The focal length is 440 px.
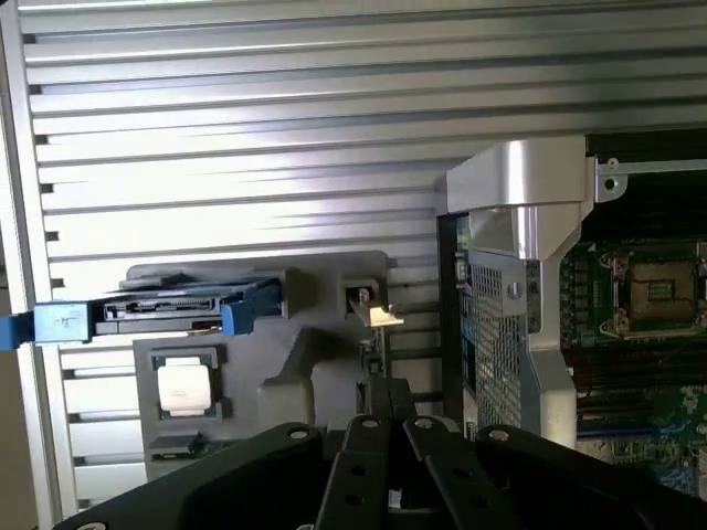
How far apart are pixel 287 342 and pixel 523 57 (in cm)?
30.5

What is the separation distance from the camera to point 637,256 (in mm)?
351

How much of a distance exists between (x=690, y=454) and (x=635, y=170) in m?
0.308

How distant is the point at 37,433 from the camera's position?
1.239ft

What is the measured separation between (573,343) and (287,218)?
0.260m

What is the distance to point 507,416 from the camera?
25.7 centimetres

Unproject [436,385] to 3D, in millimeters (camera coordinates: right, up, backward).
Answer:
(73, -101, -378)

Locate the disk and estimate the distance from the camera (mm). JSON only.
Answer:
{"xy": [165, 314], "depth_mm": 215}

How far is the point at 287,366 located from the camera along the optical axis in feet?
0.858

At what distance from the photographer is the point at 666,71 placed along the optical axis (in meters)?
0.353

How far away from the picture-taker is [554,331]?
21.9cm

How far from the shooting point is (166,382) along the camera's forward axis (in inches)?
13.97

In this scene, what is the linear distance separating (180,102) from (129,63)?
2.06 inches

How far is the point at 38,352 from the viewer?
1.241 ft

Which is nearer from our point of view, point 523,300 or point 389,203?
point 523,300

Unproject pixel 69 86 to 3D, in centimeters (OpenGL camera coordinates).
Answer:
(-23.6, 15.2, -35.7)

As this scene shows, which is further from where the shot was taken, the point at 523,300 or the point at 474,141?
the point at 474,141
